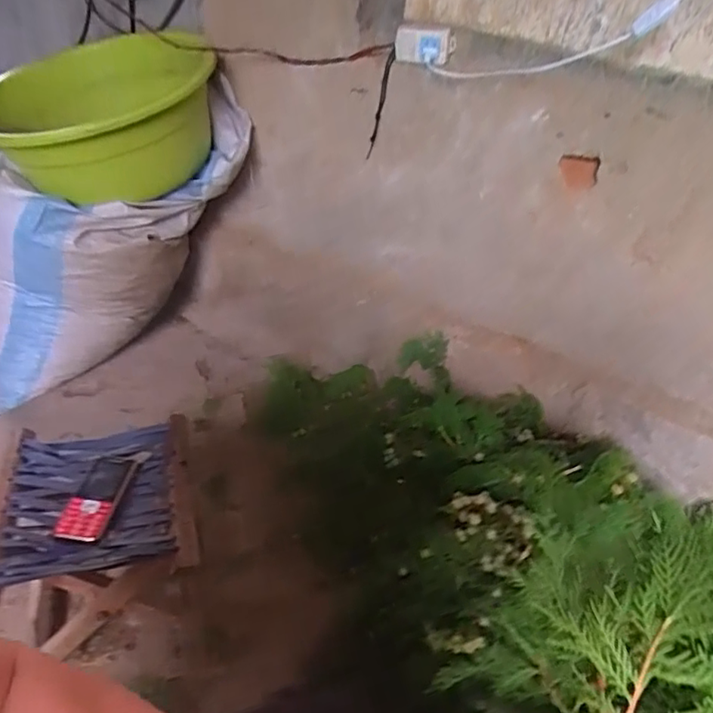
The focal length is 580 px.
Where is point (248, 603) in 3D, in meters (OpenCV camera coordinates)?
(-0.161, 0.367, 0.858)

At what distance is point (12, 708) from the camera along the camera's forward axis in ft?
0.765

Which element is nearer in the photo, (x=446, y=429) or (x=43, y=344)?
(x=446, y=429)

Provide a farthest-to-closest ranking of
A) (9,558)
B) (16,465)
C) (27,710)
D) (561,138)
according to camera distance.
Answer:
(561,138), (16,465), (9,558), (27,710)

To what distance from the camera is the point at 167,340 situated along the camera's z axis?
4.124ft

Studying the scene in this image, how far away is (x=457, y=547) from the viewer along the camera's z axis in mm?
736

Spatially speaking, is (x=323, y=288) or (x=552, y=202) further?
(x=323, y=288)

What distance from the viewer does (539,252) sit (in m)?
1.005

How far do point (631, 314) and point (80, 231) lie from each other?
0.942 m

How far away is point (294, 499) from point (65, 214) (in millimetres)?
627

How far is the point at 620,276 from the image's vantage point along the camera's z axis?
37.72 inches

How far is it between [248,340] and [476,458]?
620 mm

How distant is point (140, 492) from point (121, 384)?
1.709 ft

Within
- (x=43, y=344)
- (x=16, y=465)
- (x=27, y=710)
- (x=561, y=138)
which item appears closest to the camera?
(x=27, y=710)

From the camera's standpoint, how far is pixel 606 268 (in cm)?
96.7

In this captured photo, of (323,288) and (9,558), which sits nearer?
(9,558)

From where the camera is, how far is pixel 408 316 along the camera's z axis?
45.44 inches

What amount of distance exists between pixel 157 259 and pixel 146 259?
0.023 m

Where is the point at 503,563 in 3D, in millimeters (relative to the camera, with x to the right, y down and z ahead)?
(181, 254, 711)

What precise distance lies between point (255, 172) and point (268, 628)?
2.818 feet

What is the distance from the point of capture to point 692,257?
89.5 cm

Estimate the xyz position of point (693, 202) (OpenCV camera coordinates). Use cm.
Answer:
(50.5, -23.1, 86.4)

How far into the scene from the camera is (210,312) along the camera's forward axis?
134.0 centimetres
